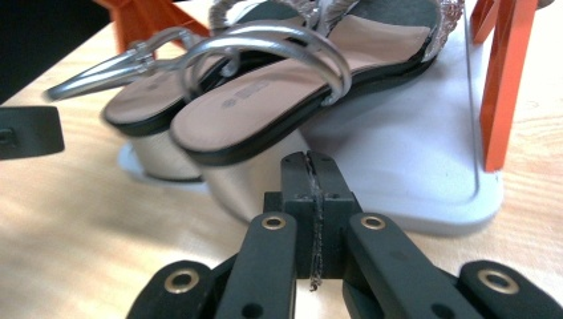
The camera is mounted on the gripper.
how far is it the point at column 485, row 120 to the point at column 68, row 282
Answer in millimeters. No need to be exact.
246 mm.
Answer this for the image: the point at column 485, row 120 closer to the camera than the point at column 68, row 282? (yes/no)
Yes.
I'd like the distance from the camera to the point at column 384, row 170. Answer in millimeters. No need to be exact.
151 mm.
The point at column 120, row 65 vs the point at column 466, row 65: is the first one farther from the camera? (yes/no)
No.
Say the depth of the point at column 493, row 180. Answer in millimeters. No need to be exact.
130 mm.
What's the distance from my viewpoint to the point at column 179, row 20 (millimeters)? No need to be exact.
251 mm.
